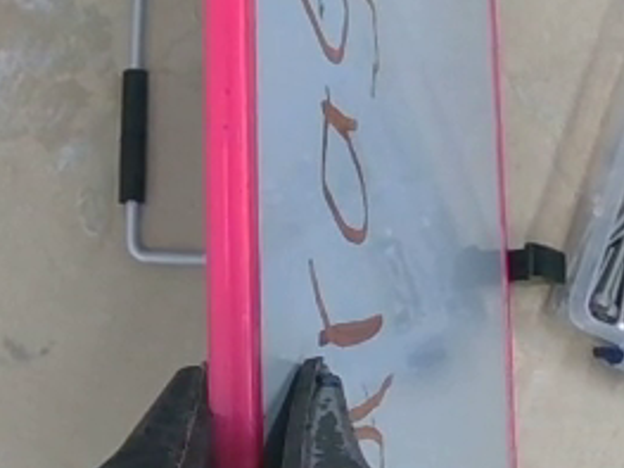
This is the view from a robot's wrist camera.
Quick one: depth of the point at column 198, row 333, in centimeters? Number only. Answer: 40.1
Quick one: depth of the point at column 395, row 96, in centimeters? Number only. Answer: 21.6
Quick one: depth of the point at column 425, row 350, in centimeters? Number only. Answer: 23.8
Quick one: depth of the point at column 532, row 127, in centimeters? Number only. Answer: 44.0
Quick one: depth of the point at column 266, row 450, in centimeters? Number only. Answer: 12.4
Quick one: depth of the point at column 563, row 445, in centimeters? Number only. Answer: 42.3
